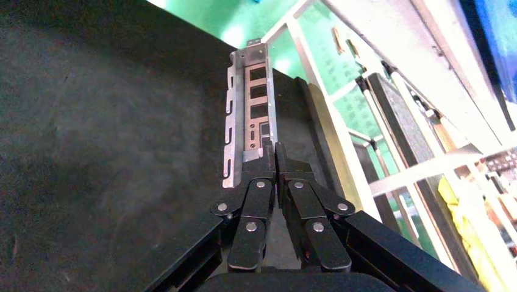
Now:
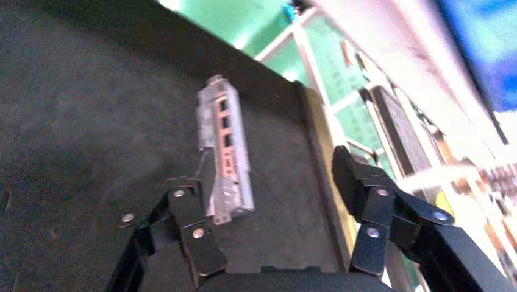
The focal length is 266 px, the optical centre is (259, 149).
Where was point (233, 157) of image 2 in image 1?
moved
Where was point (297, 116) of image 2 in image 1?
[301, 114]
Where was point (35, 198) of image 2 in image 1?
[44, 239]
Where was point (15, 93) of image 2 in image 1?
[9, 124]
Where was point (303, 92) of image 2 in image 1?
[307, 90]
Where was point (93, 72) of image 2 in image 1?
[91, 90]
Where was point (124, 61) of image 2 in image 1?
[122, 74]
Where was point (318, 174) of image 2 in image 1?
[328, 174]
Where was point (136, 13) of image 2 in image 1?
[130, 20]
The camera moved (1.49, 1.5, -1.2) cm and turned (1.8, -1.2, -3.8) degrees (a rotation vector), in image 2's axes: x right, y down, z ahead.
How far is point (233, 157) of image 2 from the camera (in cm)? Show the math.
Match in image 1: it moved, so can't triangulate
Depth by eye ≈ 21.5 cm
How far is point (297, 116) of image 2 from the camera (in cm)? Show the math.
Match in image 1: (301, 114)
Lens distortion: small
With the camera's turn undone = (301, 114) rotated by (-1.8, 1.2, 3.8) degrees = (309, 125)
Disparity in x = 309 - 297 = 12 px
Pixels from centre = 309 - 259 = 50 px
Depth = (focal length * move right - pixels from centre * move ahead) / disparity = (266 * 1.49 - 50 * (-1.2)) / 12 = (396.34 - (-60)) / 12 = 456.34 / 12 = 38.0 cm
